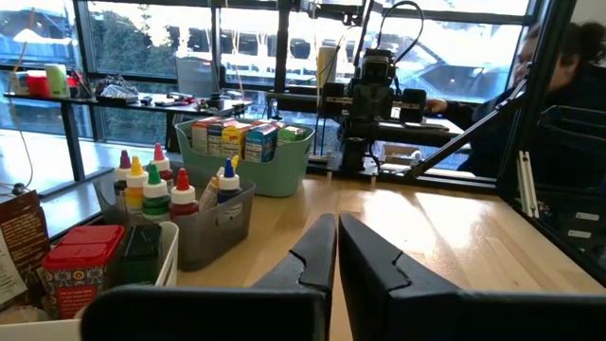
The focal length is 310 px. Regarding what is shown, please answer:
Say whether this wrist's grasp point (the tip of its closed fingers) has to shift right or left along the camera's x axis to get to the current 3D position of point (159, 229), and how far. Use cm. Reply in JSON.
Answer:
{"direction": "left", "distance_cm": 15.6}

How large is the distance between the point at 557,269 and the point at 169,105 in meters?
2.130

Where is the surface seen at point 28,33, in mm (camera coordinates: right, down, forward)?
(-2886, -1459, 3168)

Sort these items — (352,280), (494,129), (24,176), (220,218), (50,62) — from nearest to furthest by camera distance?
(352,280) < (220,218) < (494,129) < (24,176) < (50,62)

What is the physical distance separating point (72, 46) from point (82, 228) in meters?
3.983

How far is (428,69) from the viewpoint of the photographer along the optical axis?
114.60 inches

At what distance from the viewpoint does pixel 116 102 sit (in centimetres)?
206.0

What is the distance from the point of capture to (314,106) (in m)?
1.189

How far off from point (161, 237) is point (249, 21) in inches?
122.64

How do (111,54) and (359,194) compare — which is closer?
(359,194)

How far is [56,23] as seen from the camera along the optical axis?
316.9 centimetres

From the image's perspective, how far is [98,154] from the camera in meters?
3.305

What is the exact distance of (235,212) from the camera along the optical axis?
415 mm

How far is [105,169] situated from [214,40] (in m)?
1.645

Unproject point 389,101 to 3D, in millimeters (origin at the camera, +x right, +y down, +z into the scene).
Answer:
(151, -130, 552)

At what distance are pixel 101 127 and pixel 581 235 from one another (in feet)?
14.193

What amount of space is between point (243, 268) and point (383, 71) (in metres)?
0.426

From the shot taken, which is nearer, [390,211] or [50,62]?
[390,211]

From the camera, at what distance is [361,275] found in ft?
0.240

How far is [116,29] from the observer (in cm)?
320.8

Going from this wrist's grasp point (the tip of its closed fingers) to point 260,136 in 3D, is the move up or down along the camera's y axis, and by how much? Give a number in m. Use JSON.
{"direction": "up", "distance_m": 0.089}

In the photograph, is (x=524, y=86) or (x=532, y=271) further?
(x=524, y=86)

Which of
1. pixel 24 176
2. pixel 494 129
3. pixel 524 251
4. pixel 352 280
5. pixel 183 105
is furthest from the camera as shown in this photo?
pixel 24 176

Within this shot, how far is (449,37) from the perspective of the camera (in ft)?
9.201

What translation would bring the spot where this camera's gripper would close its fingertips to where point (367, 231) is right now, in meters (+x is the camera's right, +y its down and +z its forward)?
(0.008, -0.002, -0.021)

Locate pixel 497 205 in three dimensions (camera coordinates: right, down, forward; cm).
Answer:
(42.2, 6.9, 67.0)

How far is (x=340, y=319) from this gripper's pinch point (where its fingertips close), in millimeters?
255
